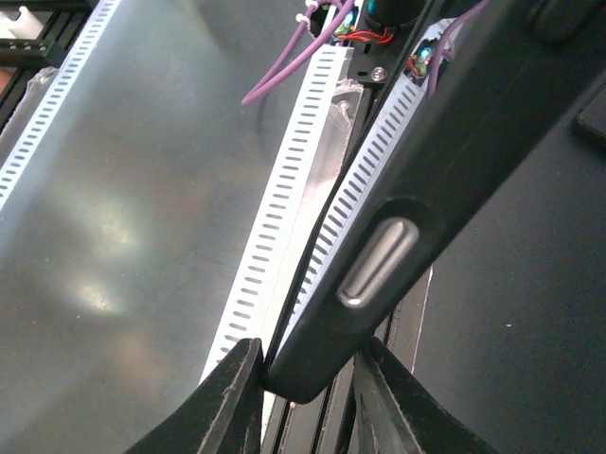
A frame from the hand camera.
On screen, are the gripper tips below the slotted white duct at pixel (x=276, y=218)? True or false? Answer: True.
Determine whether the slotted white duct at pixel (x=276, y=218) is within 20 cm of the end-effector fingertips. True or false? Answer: False
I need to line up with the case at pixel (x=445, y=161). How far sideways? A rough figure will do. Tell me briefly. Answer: From here, 2 cm right.
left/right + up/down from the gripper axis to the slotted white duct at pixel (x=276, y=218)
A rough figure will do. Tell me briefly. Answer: Move 3 cm left and 8 cm down.
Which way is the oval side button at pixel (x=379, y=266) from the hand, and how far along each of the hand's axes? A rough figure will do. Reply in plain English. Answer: 1 cm right, 4 cm up and 2 cm back from the fingertips.
